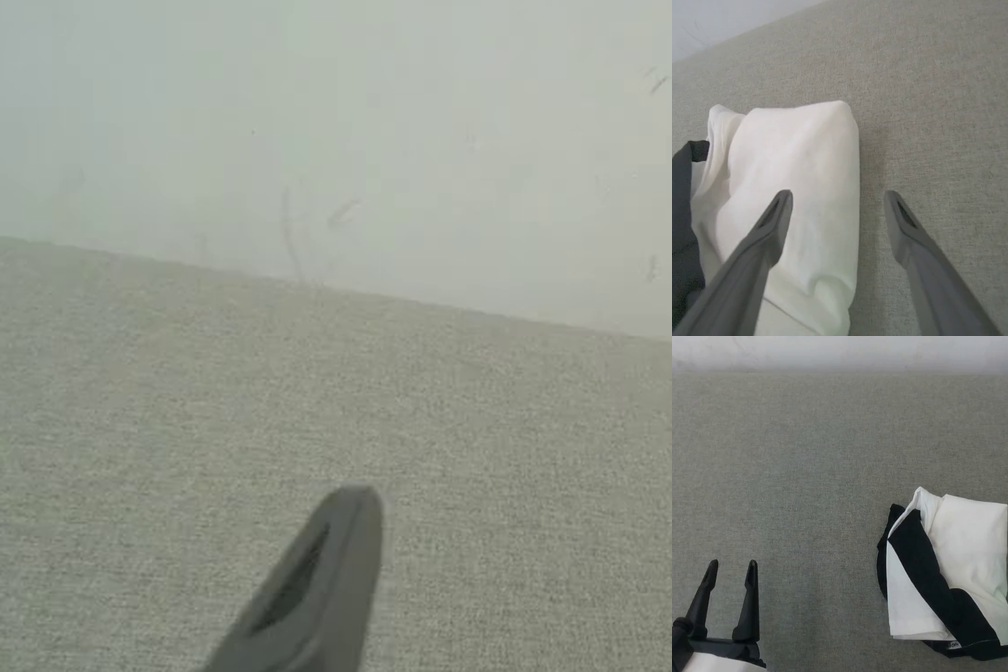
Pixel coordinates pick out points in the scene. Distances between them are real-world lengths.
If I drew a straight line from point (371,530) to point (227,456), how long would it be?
about 0.235 m
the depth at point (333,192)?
about 0.643 m
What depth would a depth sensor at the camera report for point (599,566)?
about 0.279 m
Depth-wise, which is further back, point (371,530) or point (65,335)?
point (65,335)
